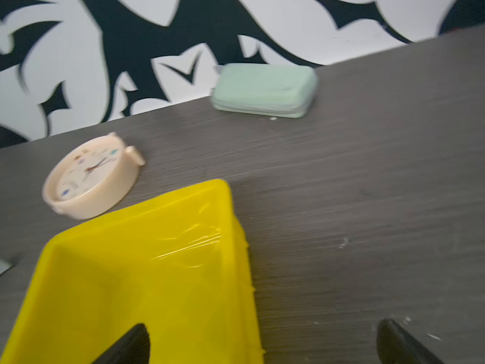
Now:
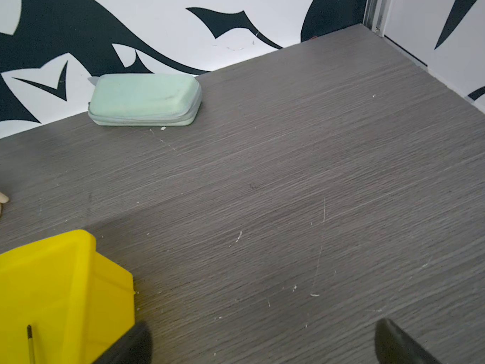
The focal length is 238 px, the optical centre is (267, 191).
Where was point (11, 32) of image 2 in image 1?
[165, 24]
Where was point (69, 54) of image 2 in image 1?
[203, 44]
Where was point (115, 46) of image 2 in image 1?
[241, 37]
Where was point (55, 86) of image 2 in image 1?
[188, 72]
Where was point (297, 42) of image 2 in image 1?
[432, 35]
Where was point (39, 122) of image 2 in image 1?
[170, 102]
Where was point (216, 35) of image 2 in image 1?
[338, 27]
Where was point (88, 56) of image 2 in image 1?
[218, 46]
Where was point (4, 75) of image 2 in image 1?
[153, 60]
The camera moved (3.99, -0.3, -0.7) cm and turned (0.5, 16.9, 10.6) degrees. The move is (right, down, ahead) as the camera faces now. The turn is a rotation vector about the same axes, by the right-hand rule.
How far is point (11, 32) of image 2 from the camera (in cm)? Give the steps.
In image 1: (165, 24)
Lens distortion: small, but non-square pixels can throw off triangulation
Depth ≈ 34.5 cm
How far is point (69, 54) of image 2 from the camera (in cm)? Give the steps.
In image 1: (203, 44)
Lens distortion: small, but non-square pixels can throw off triangulation
Depth ≈ 38.0 cm
